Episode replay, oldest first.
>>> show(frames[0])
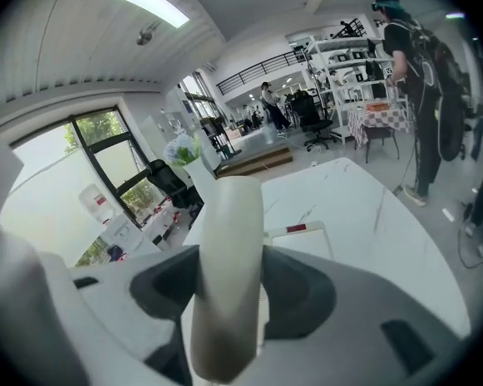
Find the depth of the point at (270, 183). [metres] Approx. 0.54 m
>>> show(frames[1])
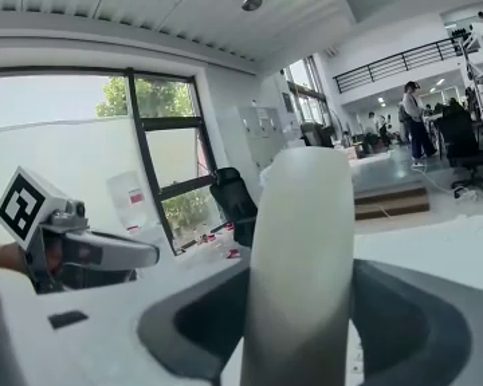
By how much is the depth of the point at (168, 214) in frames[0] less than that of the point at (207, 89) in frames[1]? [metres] 0.77 m
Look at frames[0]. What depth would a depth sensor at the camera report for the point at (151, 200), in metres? Approx. 2.18 m
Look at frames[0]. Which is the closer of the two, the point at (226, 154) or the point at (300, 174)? The point at (300, 174)
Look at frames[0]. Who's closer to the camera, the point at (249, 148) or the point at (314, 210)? The point at (314, 210)
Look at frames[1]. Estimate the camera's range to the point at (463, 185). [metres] Approx. 1.57 m
